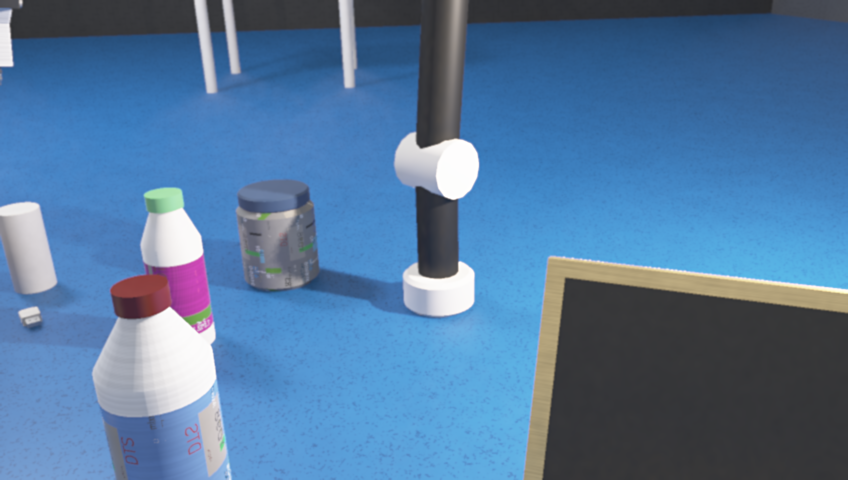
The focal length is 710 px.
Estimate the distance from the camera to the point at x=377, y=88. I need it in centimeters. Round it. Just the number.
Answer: 195
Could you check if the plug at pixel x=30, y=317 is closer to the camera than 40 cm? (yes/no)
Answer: No.
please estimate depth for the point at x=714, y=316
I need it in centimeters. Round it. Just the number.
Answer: 31
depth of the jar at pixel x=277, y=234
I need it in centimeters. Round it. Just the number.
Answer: 72
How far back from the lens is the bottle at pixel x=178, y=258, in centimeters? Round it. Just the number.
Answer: 60
